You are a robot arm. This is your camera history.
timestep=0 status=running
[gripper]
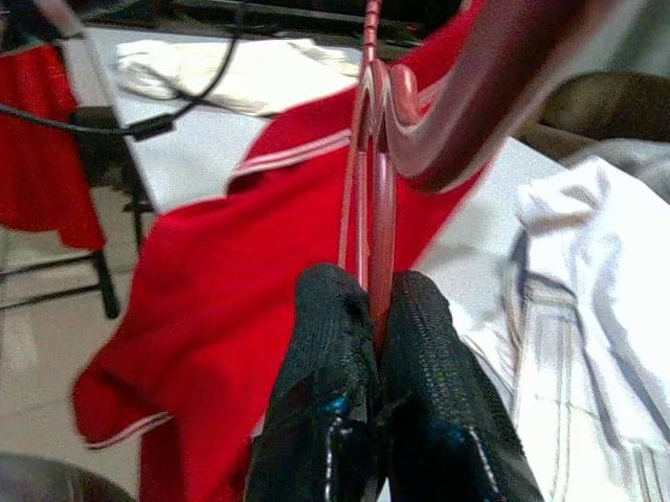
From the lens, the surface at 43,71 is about 828 millimeters away.
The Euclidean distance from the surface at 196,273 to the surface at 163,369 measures 68 millimeters.
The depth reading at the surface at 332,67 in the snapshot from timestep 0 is 854 millimeters.
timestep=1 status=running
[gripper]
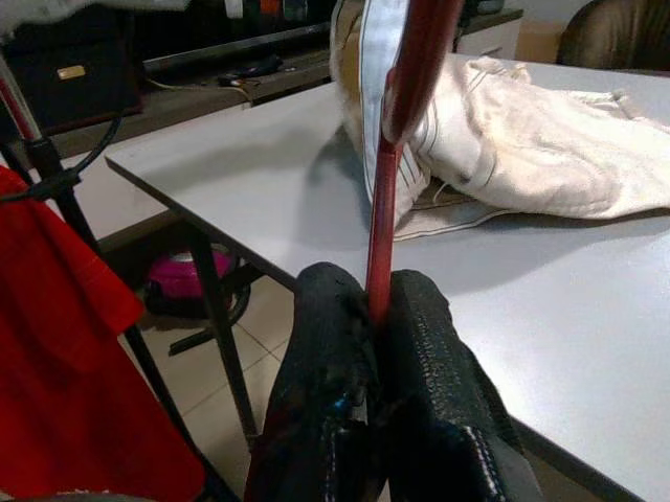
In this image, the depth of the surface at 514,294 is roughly 277 millimeters.
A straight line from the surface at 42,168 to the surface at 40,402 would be 244 millimeters long.
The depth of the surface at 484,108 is 463 millimeters.
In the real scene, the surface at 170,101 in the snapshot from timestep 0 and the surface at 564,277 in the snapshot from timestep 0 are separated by 593 millimeters, point to point.
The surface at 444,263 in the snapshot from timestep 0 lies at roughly 457 millimeters from the camera.
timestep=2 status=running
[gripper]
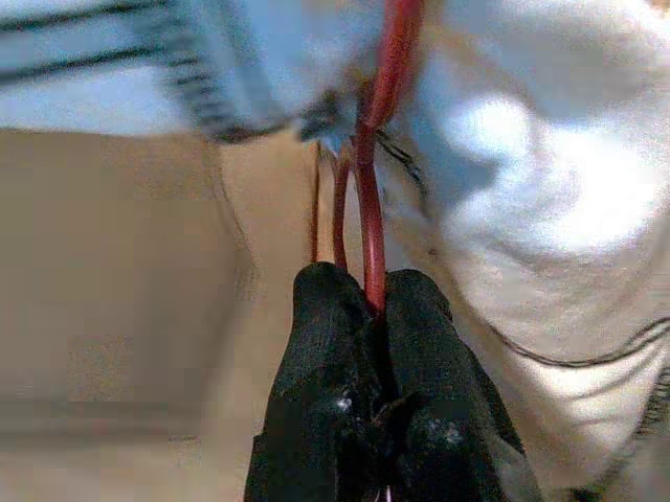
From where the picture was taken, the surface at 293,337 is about 73 millimeters away.
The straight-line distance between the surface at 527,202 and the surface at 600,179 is 16 millimeters.
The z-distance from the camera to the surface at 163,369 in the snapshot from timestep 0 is 284 millimeters.
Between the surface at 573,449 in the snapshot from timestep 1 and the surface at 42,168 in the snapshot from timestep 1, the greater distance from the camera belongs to the surface at 42,168 in the snapshot from timestep 1.
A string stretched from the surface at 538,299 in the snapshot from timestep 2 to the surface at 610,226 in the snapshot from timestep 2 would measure 35 millimeters.
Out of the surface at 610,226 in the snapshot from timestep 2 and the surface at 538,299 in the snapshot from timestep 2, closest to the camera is the surface at 610,226 in the snapshot from timestep 2.
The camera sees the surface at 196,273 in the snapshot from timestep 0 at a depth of 302 millimeters.
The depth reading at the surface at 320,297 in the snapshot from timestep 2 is 78 millimeters.
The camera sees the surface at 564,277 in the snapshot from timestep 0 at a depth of 360 millimeters.
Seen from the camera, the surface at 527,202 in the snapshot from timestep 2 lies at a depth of 89 millimeters.
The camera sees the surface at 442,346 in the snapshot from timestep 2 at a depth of 70 millimeters.
